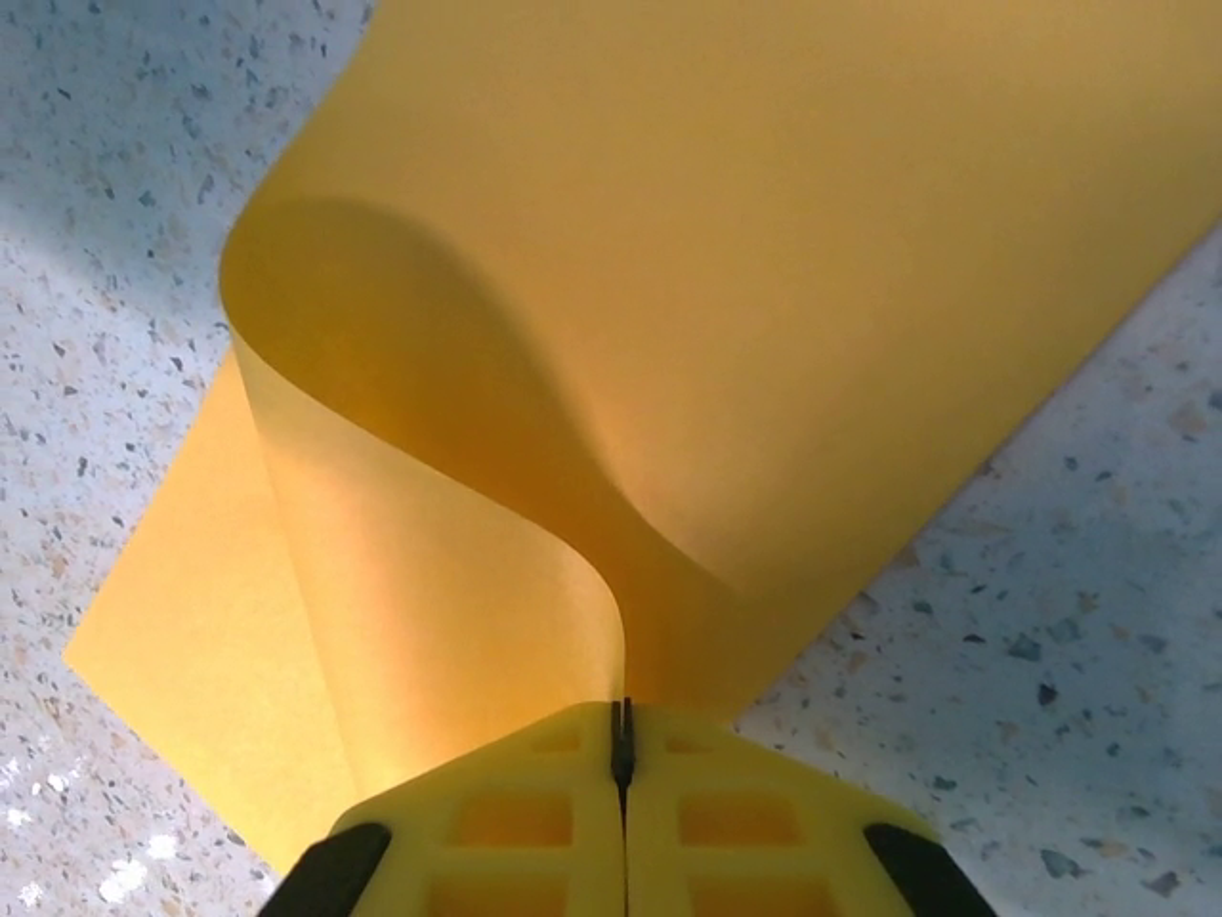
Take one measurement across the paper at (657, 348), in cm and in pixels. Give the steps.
Physical size ≈ 9.5 cm
Edge pixels: (356, 57), (880, 564)
Size in the image = √((880 - 356)² + (564 - 57)²) = 729 px
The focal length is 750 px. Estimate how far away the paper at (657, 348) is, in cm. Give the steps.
Depth = focal length × physical size / size in the image = 750 × 9.5 / 729 = 9.8 cm
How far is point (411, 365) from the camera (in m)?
0.103
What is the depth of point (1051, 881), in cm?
8.7
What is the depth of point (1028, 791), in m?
0.086
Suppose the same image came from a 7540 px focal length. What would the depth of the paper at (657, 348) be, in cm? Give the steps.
Depth = focal length × physical size / size in the image = 7540 × 9.5 / 729 = 98.3 cm
